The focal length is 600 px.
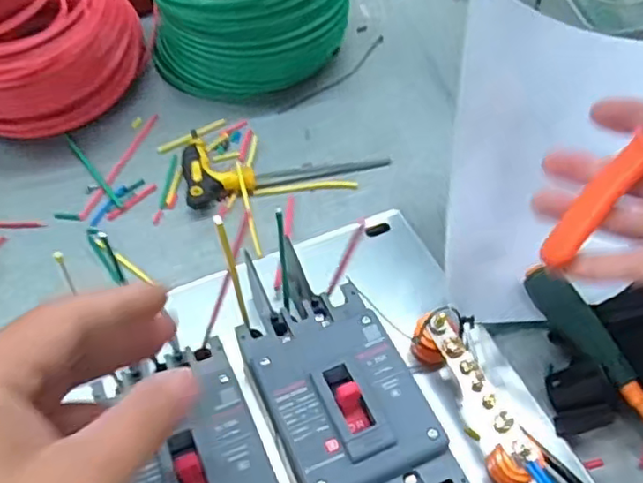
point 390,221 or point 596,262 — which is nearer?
point 596,262

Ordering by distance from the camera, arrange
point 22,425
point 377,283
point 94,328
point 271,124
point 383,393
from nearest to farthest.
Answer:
1. point 22,425
2. point 94,328
3. point 383,393
4. point 377,283
5. point 271,124

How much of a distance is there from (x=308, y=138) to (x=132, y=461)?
1.239 feet

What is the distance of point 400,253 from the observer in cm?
45.0

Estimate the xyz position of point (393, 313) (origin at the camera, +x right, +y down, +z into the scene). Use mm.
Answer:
(51, 51, 433)

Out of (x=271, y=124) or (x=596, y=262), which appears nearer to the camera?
(x=596, y=262)

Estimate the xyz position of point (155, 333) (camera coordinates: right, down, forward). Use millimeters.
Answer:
(-77, 42, 271)

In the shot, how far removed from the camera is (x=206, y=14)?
52.4 cm

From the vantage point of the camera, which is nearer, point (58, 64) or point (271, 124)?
point (58, 64)

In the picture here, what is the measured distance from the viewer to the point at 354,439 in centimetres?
29.0

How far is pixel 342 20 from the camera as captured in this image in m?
0.580

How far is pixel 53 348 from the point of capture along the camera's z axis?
21.2 centimetres

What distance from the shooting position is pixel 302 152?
0.528m

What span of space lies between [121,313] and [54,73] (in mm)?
321

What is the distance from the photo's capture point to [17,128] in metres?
0.516

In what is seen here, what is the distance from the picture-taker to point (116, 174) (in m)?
0.508

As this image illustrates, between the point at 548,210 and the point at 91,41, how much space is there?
15.07 inches

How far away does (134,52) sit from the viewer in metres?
0.559

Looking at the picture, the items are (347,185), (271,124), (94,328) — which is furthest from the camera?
(271,124)

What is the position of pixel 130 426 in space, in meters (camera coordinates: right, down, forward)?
(-0.069, 0.067, 0.212)

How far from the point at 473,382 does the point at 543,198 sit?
113 mm

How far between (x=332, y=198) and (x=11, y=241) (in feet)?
0.861

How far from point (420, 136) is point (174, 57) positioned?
0.241 meters
